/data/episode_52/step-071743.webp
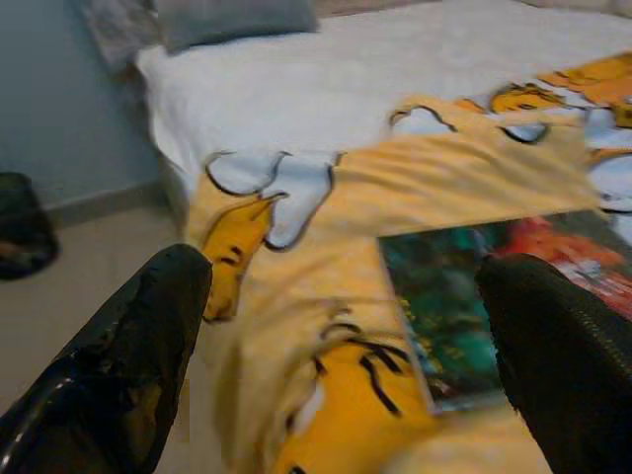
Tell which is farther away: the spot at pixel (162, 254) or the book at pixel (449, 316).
The book at pixel (449, 316).
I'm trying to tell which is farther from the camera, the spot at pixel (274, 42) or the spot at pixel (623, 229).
The spot at pixel (274, 42).
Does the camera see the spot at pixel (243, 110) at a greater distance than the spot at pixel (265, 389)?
Yes.
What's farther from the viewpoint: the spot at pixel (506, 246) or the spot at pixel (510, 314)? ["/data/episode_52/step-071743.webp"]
The spot at pixel (506, 246).
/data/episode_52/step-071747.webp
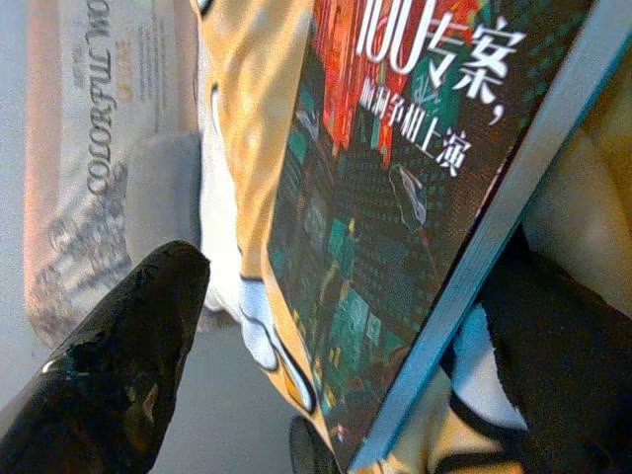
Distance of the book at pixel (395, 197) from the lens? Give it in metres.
0.10 meters.
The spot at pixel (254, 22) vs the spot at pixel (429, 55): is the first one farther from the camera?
Yes.
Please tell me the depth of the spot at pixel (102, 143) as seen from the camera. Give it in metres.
1.05 meters.
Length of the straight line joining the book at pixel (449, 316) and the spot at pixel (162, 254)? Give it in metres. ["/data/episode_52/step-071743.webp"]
0.24 meters.
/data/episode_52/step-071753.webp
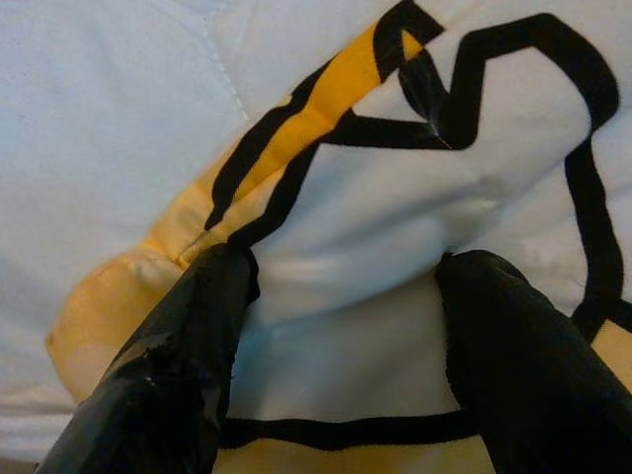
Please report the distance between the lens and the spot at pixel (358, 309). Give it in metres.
0.10 meters.
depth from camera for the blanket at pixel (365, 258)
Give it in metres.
0.09 meters.
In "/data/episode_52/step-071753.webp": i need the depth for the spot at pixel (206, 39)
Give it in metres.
0.10 meters.
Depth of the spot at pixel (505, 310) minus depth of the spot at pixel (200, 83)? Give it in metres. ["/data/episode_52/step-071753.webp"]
-0.03 meters.
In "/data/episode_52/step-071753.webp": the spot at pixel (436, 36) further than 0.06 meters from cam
Yes.
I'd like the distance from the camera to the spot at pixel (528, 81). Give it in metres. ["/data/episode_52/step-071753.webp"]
0.08 meters.
